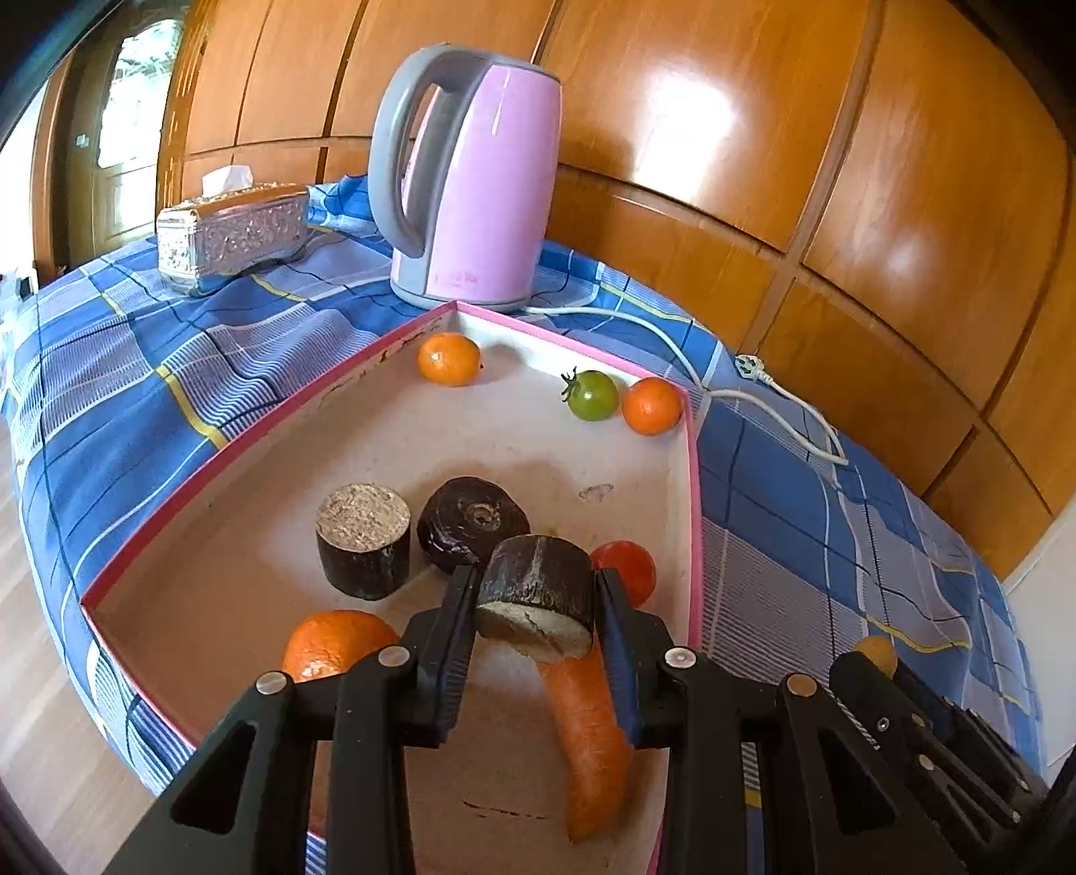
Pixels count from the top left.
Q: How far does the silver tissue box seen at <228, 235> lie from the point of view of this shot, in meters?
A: Around 0.283 meters
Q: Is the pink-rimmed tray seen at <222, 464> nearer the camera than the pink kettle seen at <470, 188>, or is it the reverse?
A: The pink-rimmed tray
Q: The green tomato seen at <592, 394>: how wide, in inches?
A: Around 1.4 inches
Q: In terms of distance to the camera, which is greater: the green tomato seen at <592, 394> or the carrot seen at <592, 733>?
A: The green tomato
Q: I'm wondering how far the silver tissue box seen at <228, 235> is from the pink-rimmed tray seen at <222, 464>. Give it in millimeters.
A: Around 341 millimeters
